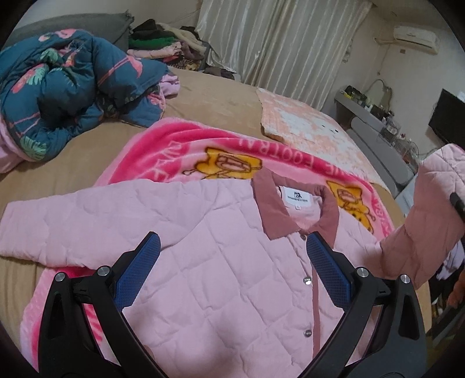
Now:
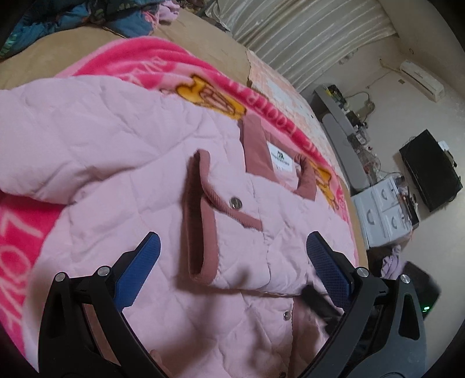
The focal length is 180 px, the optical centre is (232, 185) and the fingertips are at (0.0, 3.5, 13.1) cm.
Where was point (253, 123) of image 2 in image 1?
[262, 178]
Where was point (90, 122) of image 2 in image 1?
[136, 220]
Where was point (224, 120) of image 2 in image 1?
[238, 184]
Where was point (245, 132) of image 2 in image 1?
[256, 190]
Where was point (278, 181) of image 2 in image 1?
[295, 221]
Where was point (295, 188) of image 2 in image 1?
[317, 220]
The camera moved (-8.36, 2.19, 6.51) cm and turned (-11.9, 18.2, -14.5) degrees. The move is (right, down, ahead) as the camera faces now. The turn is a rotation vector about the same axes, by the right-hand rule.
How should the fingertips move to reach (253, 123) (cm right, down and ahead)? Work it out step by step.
Same point in image 1: (262, 178)
Lens distortion: small
Corrected for the turn = (262, 178) rotated by (11.9, -18.2, 14.5) degrees = (210, 141)
Parallax in x = 210 − 253 = -43 px
Pixels from centre = 210 − 232 = -22 px
Depth = (focal length × move right − pixels from centre × move ahead) / parallax = (180 × (-8.36) − (-22) × 6.51) / (-43) = (-1504.8 − (-143.22)) / (-43) = -1361.58 / (-43) = 31.7 cm
Right of the camera ≈ 4.0 cm
Down from the camera ≈ -11.4 cm
From the fingertips = (right, down, depth) − fingertips = (4.0, -11.4, 31.7) − (0.0, 3.5, 13.1) = (4.0, -14.9, 18.6) cm
Is that point where the fingertips would close? no
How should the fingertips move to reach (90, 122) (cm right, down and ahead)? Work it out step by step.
Same point in image 1: (136, 220)
Lens distortion: too large to triangulate
Depth by eye ≈ 12.6 cm
Right of the camera ≈ -13.8 cm
Down from the camera ≈ -6.1 cm
From the fingertips = (right, down, depth) − fingertips = (-13.8, -6.1, 12.6) − (0.0, 3.5, 13.1) = (-13.8, -9.6, -0.5) cm
Is that point where the fingertips would close? no
